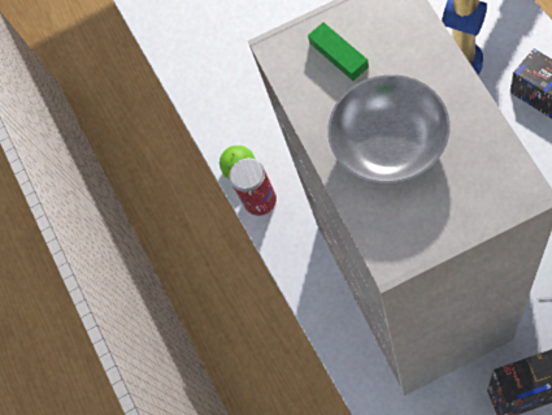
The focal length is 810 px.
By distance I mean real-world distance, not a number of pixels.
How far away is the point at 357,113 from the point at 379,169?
0.242 feet

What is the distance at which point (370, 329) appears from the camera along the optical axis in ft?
4.72

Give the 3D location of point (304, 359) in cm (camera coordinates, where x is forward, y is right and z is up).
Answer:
(220.0, 7.8, -41.4)

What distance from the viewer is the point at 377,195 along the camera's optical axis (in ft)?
2.89

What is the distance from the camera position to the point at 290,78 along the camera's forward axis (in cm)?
96.1

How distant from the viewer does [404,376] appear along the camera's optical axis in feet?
4.09

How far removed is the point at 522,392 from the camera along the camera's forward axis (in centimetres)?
117.8

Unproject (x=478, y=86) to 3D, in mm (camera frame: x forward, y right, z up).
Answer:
(912, 230, 138)

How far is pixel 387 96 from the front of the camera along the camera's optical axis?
916 mm

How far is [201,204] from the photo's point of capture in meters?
2.44

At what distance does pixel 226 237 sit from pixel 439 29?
150.5 cm

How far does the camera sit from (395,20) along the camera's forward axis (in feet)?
3.17

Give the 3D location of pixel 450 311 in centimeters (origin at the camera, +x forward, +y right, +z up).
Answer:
(102.6, 22.4, -13.4)

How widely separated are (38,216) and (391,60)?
80.4 centimetres

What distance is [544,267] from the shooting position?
1.43m
